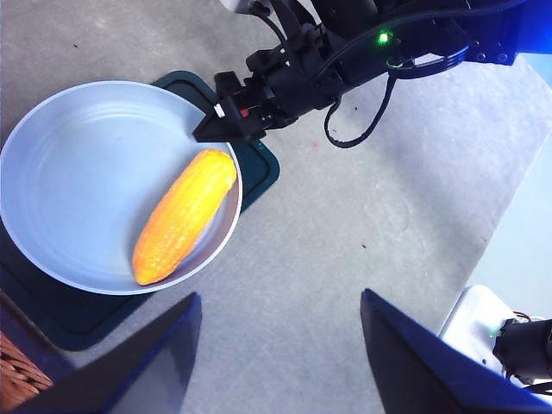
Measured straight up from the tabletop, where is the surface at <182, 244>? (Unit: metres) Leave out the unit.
0.044
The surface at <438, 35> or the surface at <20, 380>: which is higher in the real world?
surface at <438, 35>
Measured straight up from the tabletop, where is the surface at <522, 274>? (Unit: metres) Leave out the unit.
0.000
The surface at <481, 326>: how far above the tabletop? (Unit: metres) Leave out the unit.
0.000
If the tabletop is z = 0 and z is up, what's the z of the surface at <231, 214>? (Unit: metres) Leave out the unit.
0.037
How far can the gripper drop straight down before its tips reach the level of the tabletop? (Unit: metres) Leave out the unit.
0.257
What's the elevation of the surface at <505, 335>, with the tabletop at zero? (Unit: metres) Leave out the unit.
0.016
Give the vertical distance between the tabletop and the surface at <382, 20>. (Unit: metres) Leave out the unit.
0.215
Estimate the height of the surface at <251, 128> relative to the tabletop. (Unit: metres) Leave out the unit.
0.079
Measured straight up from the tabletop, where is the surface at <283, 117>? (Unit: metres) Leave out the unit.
0.091
